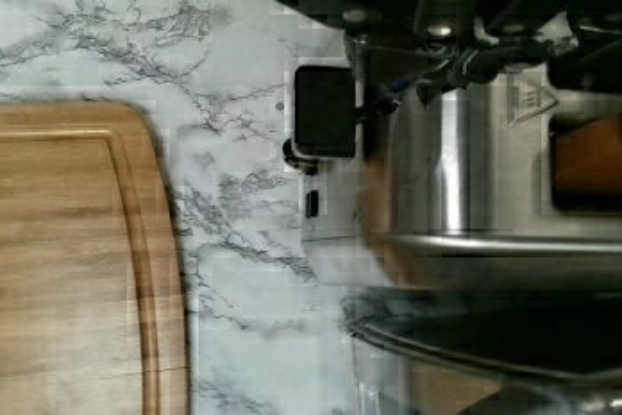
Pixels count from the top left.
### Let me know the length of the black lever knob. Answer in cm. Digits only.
3.8

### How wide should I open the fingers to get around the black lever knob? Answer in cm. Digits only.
2.5

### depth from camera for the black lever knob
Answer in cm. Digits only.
22.7

